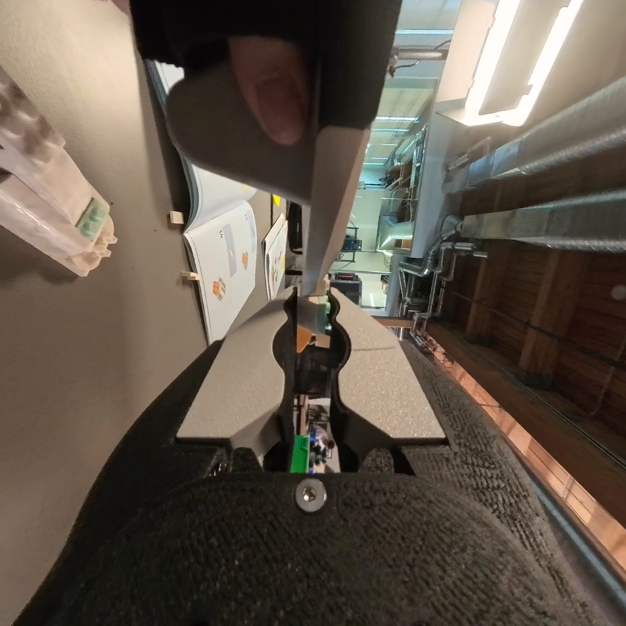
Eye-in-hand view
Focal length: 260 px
Estimate the camera's range to pixel (606, 299). Answer: Roughly 2456 mm from the viewpoint.
dist pixel (87, 135) to pixel (516, 43)? Answer: Looks like 624 mm.
Which is at less depth: pixel (540, 307) or pixel (255, 438)? Answer: That's pixel (255, 438).
Camera distance of pixel (399, 545)? Answer: It's about 44 mm away.
What's the depth to pixel (516, 43)? Answer: It's about 417 mm away.
How far off is pixel (87, 135) from whoever took this picture? Answer: Somewhere near 123 mm.
Depth reading at pixel (112, 256)? Answer: 141 mm.
I need the actual distance from pixel (112, 256) to pixel (399, 545), not the on-screen one. Answer: I'd say 171 mm.
